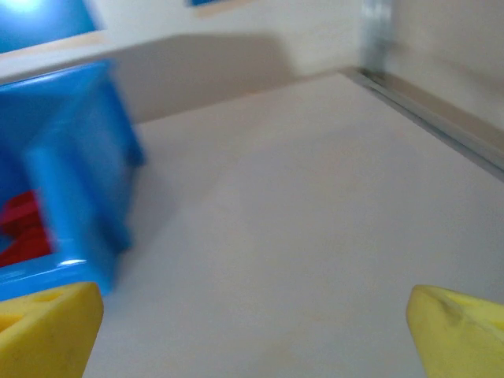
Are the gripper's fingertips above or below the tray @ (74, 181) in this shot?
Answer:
below
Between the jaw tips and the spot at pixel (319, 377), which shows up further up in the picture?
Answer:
the jaw tips
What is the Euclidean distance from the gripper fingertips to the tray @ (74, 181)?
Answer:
~15.9 cm
